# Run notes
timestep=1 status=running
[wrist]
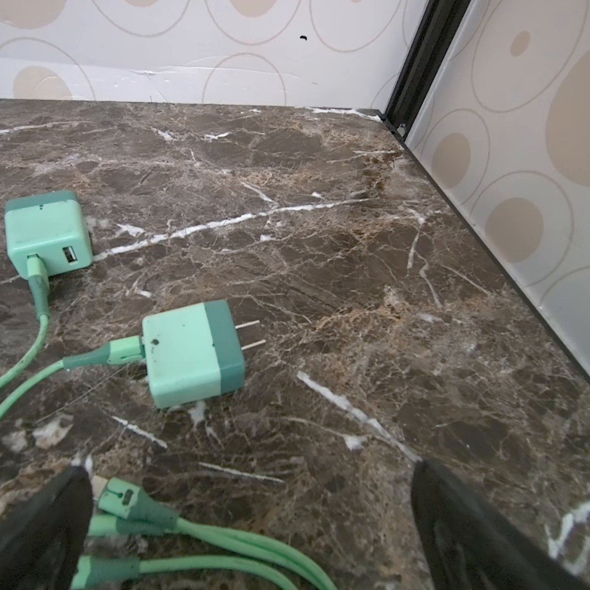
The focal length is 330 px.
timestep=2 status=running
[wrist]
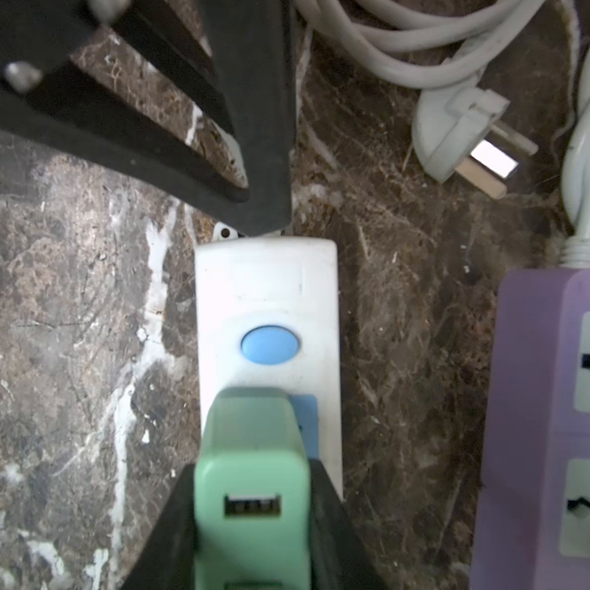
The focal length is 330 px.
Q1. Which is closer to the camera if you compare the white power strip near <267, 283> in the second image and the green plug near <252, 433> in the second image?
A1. The green plug

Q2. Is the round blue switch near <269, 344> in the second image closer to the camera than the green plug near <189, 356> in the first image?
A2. Yes

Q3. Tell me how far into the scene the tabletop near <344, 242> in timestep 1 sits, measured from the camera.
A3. 10.0 inches

